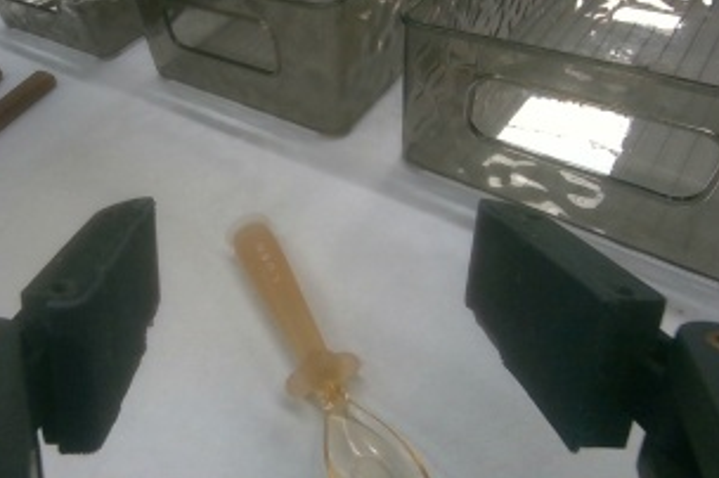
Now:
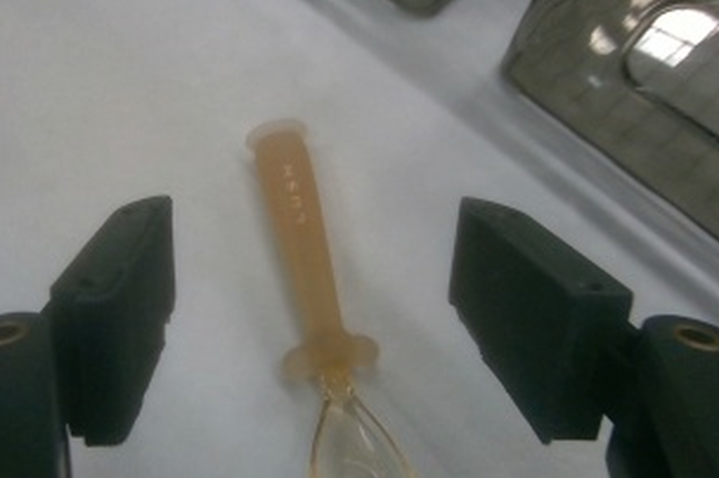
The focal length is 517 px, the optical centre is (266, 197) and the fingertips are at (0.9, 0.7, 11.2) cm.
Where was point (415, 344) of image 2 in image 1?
[389, 354]
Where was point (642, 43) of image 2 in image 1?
[476, 109]
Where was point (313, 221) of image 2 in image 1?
[287, 278]
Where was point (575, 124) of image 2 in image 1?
[468, 180]
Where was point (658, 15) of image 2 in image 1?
[478, 90]
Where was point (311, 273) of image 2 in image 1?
[292, 314]
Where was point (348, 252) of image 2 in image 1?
[320, 302]
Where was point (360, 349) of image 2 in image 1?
[345, 361]
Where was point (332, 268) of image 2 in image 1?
[309, 309]
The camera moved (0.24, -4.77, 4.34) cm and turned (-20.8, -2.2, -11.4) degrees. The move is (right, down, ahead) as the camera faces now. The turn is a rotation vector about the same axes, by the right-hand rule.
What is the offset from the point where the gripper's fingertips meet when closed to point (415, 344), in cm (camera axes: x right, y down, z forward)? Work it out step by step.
Match in image 1: (389, 354)
Lens distortion: small
With the camera's turn undone = (389, 354) rotated by (20.8, 2.2, 11.4) degrees = (390, 185)
Disparity in y = 185 - 344 = -159 px
Pixels from centre = 185 - 197 = -12 px
Depth = (focal length * move down - pixels from centre * move ahead) / disparity = (517 * (-4.77) - (-12) * 4.34) / (-159) = (-2466.09 - (-52.08)) / (-159) = -2414.01 / (-159) = 15.2 cm
Right of the camera = (x - centre x) * depth / focal length = (415 - 266) * 15.2 / 517 = 4.4 cm
Down from the camera = (y - centre y) * depth / focal length = (344 - 197) * 15.2 / 517 = 4.3 cm
Offset = (right, down, depth) - fingertips = (4.4, 4.3, 15.2) - (0.9, 0.7, 11.2) = (3.5, 3.6, 4.0) cm
Would closing now pinch that exact spot? no
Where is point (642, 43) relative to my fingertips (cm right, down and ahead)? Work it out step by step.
Match in image 1: (476, 109)
Lens distortion: small
With the camera's turn undone = (476, 109) rotated by (20.8, 2.2, 11.4) degrees = (564, -54)
Disparity in y = -54 - 43 = -97 px
Pixels from centre = -54 - 197 = -251 px
Depth = (focal length * move down - pixels from centre * move ahead) / disparity = (517 * (-4.77) - (-251) * 4.34) / (-97) = (-2466.09 - (-1089.34)) / (-97) = -1376.75 / (-97) = 14.2 cm
Right of the camera = (x - centre x) * depth / focal length = (642 - 266) * 14.2 / 517 = 10.3 cm
Down from the camera = (y - centre y) * depth / focal length = (43 - 197) * 14.2 / 517 = -4.2 cm
Offset = (right, down, depth) - fingertips = (10.3, -4.2, 14.2) - (0.9, 0.7, 11.2) = (9.4, -4.9, 3.0) cm
Would closing now pinch that exact spot? no
